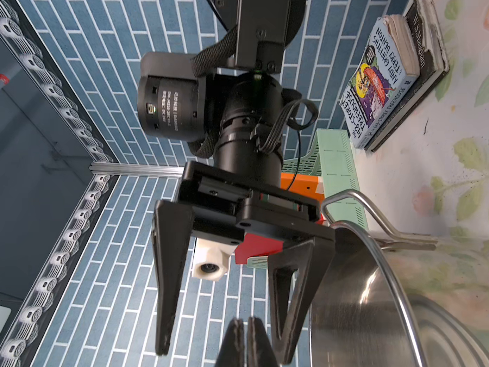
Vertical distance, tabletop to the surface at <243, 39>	27.6 centimetres
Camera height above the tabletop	26.2 centimetres
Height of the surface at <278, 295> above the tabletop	24.1 centimetres
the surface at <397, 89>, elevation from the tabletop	3.9 centimetres
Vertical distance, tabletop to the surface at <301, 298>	23.0 centimetres
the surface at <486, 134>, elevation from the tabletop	0.0 centimetres
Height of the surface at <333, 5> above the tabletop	11.9 centimetres
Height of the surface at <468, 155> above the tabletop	0.0 centimetres
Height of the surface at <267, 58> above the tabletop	25.8 centimetres
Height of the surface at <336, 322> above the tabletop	13.9 centimetres
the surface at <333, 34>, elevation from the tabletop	10.3 centimetres
